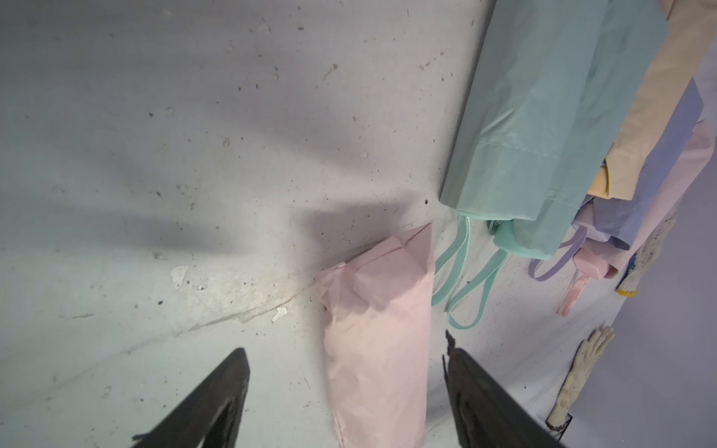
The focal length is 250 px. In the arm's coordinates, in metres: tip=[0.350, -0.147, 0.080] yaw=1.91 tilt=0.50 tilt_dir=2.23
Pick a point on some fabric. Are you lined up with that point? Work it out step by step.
Fabric: pixel (374, 291)
Going straight down, the gripper lands at: (328, 322)
Error right in the image ≈ 0.023 m
Error up in the image ≈ 0.010 m
Image right, in the arm's axes = (cos(yaw), sin(yaw)) = (cos(1.91), sin(1.91)) = (-0.333, 0.943)
Image up, in the arm's axes = (-sin(yaw), cos(yaw)) = (-0.943, -0.333)
Move = error right × image right + error up × image up = 0.023 × (-0.333, 0.943) + 0.010 × (-0.943, -0.333) = (-0.017, 0.018) m
Goal = tip + move = (0.350, -0.147) + (-0.017, 0.018) = (0.333, -0.129) m
Length of the move = √((-0.017)² + 0.018²) = 0.025 m
Lined up (within 0.02 m)? 0.025 ≥ 0.02, so no
